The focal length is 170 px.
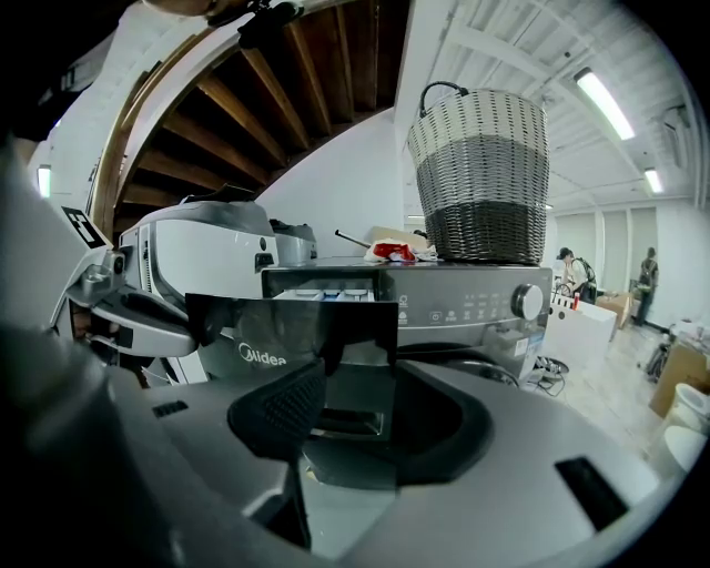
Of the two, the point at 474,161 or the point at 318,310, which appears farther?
the point at 474,161

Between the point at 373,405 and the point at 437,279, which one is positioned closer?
the point at 373,405

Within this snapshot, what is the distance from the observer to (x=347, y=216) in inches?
64.38

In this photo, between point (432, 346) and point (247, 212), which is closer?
point (432, 346)

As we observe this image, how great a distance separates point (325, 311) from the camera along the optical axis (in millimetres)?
107

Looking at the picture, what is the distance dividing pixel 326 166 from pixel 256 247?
1395 millimetres

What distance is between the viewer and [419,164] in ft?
1.359

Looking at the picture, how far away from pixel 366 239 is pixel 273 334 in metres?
1.658

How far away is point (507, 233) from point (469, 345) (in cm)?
25.2

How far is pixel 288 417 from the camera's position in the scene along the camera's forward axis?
2.40 inches

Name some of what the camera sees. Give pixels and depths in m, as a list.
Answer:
- washer [478, 298]: 0.236 m

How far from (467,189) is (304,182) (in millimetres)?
1657

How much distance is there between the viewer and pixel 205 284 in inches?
15.08

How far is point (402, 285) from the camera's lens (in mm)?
239

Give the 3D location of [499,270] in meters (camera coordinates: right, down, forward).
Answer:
(0.236, -0.017, 0.235)

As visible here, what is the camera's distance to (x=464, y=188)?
31.7cm

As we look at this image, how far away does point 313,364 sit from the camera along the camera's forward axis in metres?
0.088

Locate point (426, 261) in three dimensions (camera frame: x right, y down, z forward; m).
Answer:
(0.155, -0.044, 0.374)
